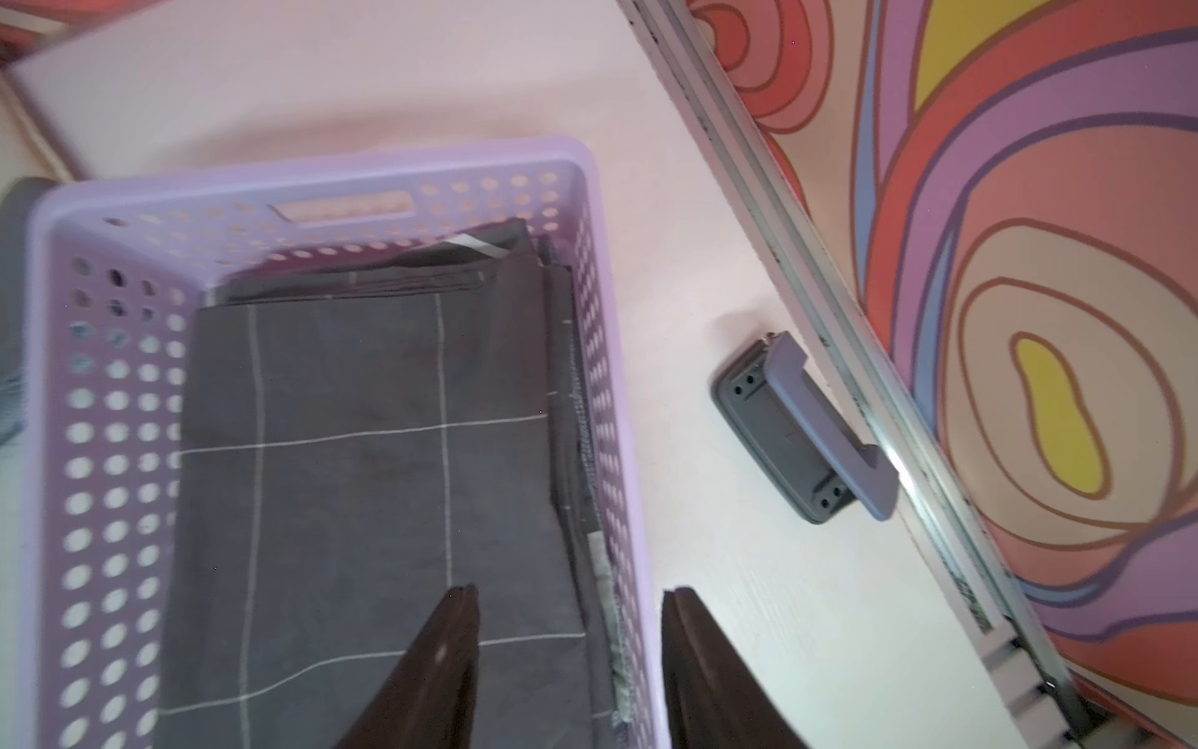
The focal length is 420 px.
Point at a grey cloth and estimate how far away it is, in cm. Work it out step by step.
Location: (364, 492)
Edge pixels: (178, 502), (550, 499)
Span in the image = √((550 - 178)² + (502 - 499)²) = 372 px
Actual span ≈ 19.2 cm
Depth = focal length · actual span / span in the image = 420 · 19.2 / 372 = 21.7 cm
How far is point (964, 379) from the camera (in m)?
0.26
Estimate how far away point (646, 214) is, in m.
0.28
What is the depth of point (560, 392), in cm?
23.2
